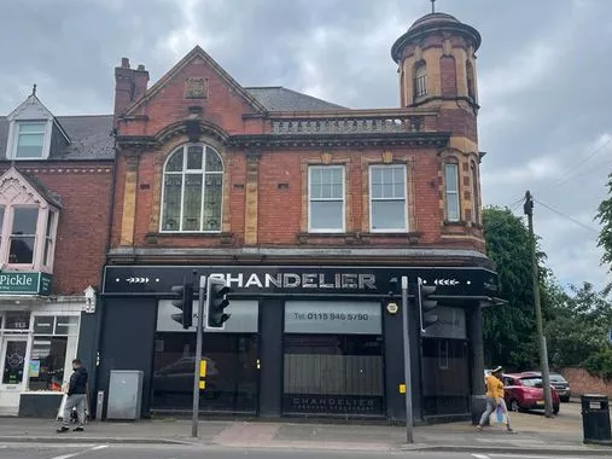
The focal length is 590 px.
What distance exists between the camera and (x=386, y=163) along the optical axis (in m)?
17.9

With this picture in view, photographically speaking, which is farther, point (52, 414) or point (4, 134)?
point (4, 134)

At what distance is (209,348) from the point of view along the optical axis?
17.0 metres

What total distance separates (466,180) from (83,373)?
473 inches

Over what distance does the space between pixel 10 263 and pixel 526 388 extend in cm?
2003

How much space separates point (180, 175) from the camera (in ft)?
59.5

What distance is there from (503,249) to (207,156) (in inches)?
952

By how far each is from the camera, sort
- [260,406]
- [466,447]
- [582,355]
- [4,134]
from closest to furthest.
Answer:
[466,447]
[260,406]
[4,134]
[582,355]

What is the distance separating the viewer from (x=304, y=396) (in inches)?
645

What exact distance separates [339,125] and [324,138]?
75 centimetres

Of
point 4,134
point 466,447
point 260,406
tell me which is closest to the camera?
point 466,447

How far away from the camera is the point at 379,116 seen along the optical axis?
18.2 m

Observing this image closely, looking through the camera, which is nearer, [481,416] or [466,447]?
[466,447]

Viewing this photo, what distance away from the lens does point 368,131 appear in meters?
18.1

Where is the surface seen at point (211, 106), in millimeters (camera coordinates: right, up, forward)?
(-2977, 3875, 18429)

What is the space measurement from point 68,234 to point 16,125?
14.4 feet

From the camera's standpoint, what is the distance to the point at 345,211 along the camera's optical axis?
57.8 feet

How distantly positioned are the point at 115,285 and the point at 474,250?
34.9ft

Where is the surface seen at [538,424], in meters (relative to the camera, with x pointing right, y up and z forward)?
(7.09, -5.94, 18.10)

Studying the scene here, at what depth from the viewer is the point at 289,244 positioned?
17.3 meters

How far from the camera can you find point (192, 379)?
16706 millimetres

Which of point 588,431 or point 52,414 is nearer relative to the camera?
point 588,431

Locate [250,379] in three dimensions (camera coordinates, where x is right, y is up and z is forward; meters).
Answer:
(-1.58, -4.26, 16.55)
